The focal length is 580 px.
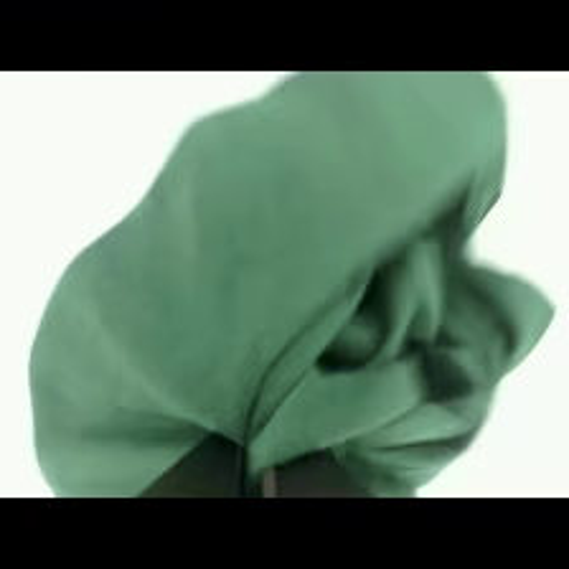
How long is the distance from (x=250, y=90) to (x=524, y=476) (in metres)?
0.243

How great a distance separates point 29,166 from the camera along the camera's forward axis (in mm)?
324

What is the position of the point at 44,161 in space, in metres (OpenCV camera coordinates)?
(-0.112, -0.086, 0.323)

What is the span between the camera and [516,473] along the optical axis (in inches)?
11.52

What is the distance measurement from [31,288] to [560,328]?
10.90 inches

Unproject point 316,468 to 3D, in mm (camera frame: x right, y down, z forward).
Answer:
(17, 38, 145)

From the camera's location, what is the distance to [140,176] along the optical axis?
1.033ft

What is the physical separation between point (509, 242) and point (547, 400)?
81mm

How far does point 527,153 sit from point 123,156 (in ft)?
0.685

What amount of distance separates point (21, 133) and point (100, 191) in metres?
0.056

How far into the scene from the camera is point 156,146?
31.4 centimetres

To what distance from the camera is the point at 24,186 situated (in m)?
0.324

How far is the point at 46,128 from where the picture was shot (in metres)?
0.323

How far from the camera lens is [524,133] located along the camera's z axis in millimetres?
292

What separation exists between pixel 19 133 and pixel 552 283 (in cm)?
29.3

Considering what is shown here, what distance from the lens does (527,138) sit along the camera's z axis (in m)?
0.292

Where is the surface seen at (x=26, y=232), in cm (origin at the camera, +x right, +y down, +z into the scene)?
(-12.2, -4.7, 32.3)

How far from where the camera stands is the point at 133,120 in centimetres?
31.6
